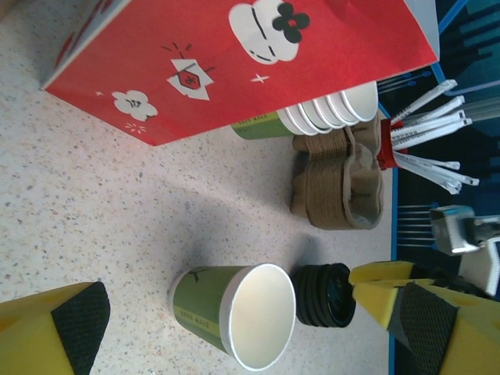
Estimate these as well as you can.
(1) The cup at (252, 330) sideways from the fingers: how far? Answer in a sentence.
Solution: It comes to 0.1 cm left.
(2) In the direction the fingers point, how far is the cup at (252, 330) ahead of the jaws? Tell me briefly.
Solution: Roughly 13.1 cm ahead of the tips.
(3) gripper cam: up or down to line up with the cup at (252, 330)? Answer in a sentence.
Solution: It has to go down to point at the cup at (252, 330).
